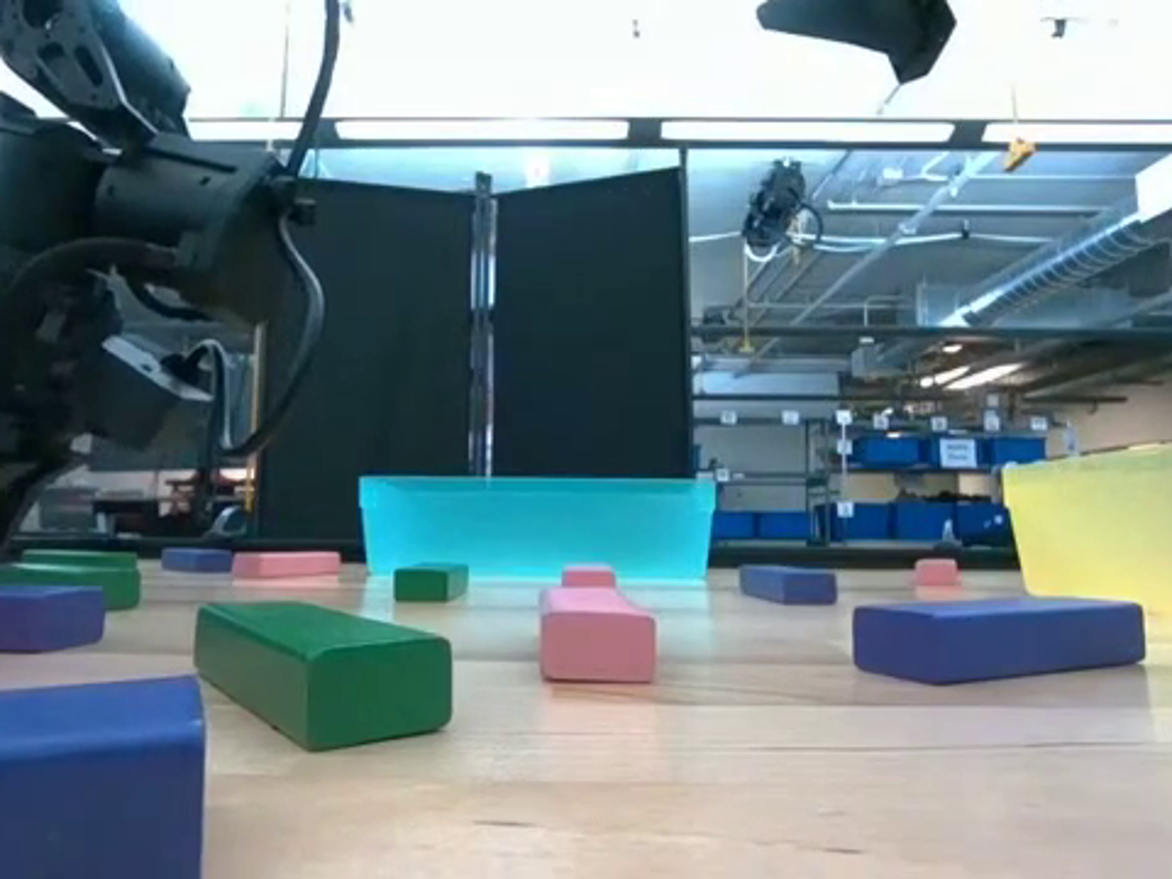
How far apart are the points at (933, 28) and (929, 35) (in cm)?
1.8
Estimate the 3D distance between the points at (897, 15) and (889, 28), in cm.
0.7
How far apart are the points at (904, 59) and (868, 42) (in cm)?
3.2
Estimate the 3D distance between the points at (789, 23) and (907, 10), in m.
0.055
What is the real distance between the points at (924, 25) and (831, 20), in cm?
7.1
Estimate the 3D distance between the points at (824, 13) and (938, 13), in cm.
6.6
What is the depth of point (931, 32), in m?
0.385
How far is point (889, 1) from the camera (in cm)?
37.3
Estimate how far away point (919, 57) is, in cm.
39.6
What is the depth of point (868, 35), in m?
0.378
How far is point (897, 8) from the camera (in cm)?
37.3
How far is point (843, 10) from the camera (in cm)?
37.2
